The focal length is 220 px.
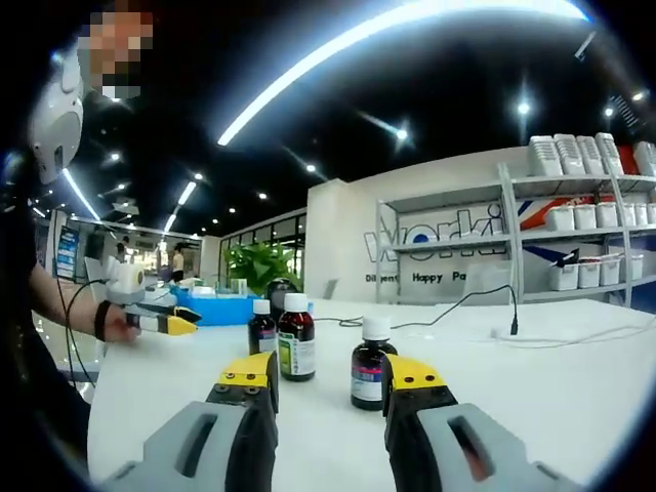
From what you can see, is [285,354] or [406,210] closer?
[285,354]

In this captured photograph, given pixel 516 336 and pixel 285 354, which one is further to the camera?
pixel 516 336

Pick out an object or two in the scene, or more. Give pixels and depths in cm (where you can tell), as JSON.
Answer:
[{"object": "black cable", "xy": [515, 325]}, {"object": "short bottle", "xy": [368, 352], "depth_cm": 19.2}, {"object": "small bottle", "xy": [260, 328], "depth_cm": 31.4}, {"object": "taller bottle", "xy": [297, 339], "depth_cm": 24.6}]

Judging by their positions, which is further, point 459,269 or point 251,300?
point 459,269

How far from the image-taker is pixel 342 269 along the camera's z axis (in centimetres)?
337.7

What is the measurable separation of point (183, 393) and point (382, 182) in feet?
10.799

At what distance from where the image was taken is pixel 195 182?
3.446m

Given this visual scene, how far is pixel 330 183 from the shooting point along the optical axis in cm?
365.8

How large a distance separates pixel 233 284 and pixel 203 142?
2.988 meters

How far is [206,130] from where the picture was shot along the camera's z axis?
2224mm

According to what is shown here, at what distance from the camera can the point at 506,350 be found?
0.882 ft

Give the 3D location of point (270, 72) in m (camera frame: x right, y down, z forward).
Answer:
(-0.666, -1.786, 1.506)

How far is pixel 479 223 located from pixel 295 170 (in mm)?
2885

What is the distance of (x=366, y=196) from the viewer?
326.4 cm

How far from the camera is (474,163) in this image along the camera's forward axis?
7.176 ft

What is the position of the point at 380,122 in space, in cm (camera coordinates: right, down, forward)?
(52.2, -157.9, 224.6)

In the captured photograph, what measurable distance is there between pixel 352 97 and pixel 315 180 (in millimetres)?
1939

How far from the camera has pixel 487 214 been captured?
6.997 ft
